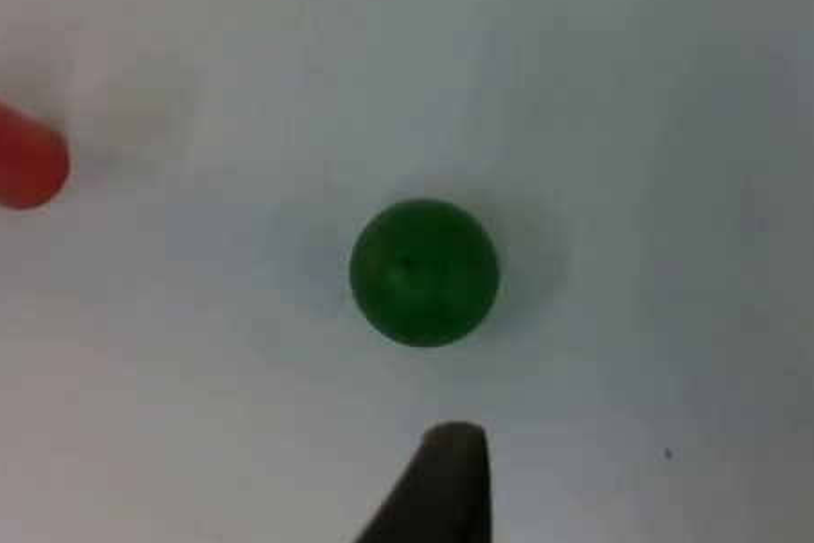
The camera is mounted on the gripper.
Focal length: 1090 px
In this image, the depth of the green ball at pixel (426, 268) is roughly 31.5 cm.
For the green ball at pixel (426, 268), the width is 4.4 cm.
The camera is separated from the red cylinder at pixel (9, 157) by 32.7 cm.
The red cylinder at pixel (9, 157) and the green ball at pixel (426, 268) sit about 12.9 cm from each other.
